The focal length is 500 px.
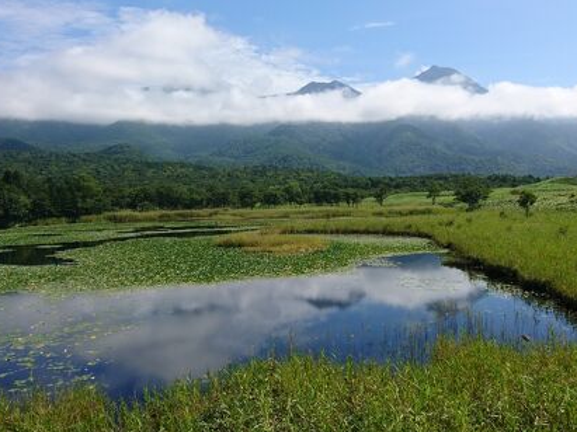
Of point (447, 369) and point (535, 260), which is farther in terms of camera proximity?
point (535, 260)

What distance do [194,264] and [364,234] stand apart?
28.0 meters

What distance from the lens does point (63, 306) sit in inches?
1143

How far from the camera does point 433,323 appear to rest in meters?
22.5

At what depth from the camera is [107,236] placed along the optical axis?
74.1m

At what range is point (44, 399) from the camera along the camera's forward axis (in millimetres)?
13654

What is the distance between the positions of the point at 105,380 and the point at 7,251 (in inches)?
1899

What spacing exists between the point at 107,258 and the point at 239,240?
1379cm

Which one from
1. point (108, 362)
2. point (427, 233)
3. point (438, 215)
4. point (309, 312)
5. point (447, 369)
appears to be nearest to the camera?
point (447, 369)

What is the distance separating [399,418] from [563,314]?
15.7 m

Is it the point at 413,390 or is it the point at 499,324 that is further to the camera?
the point at 499,324

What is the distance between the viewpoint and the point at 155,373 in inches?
707

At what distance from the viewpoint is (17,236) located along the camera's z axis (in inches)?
3134

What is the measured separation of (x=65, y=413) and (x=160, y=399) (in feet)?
8.45

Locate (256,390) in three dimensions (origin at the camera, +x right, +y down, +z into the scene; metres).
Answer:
(-0.83, 4.56, 13.21)

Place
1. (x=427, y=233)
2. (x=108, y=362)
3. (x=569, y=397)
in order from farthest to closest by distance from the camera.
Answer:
(x=427, y=233) → (x=108, y=362) → (x=569, y=397)

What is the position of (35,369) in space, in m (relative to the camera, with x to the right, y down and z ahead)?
(-9.27, 5.65, 18.90)

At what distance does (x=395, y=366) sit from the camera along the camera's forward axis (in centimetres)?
1450

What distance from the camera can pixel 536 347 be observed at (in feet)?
51.3

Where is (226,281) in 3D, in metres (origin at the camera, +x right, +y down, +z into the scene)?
(-4.23, 4.51, 34.92)

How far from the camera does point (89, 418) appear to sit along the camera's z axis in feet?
42.0

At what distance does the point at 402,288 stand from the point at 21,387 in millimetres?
21193
